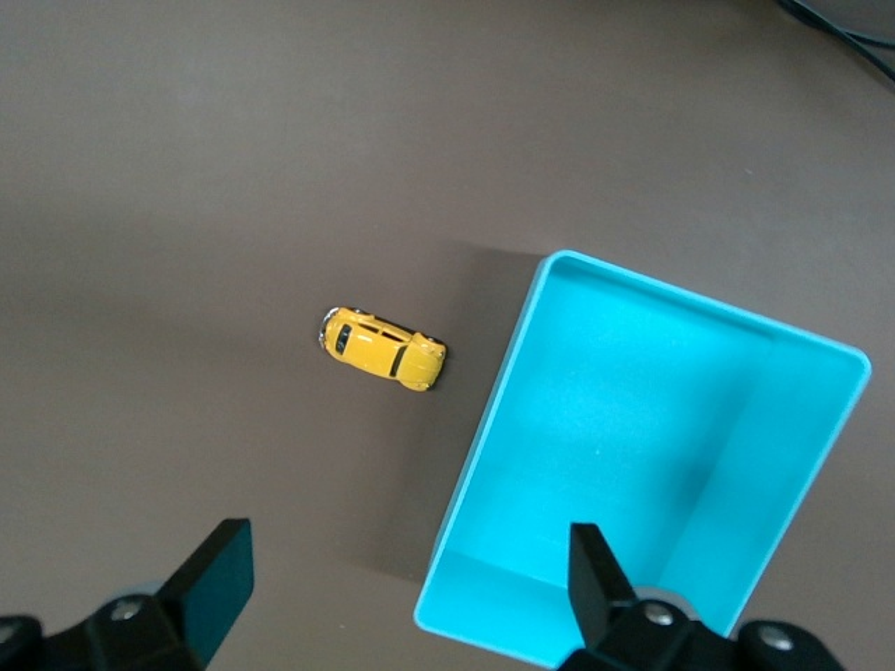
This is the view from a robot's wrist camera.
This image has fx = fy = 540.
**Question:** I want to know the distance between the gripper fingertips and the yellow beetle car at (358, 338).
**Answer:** The gap is 30.3cm.

